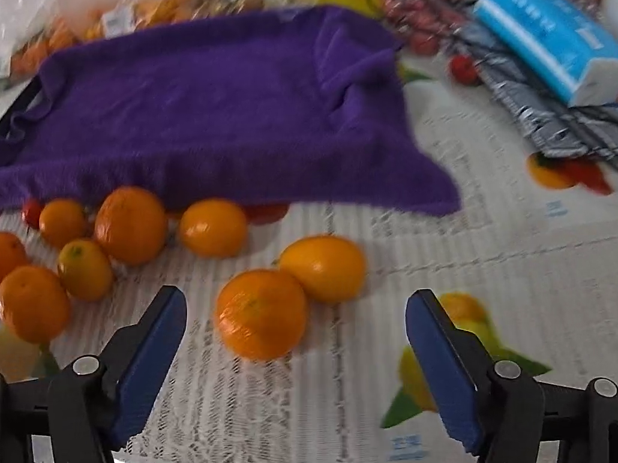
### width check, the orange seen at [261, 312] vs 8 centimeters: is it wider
No.

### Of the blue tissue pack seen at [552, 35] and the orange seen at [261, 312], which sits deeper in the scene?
The blue tissue pack.

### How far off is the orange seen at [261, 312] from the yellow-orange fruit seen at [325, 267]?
Approx. 3.6 centimeters.

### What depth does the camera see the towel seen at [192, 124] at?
Approx. 27.1 centimeters.

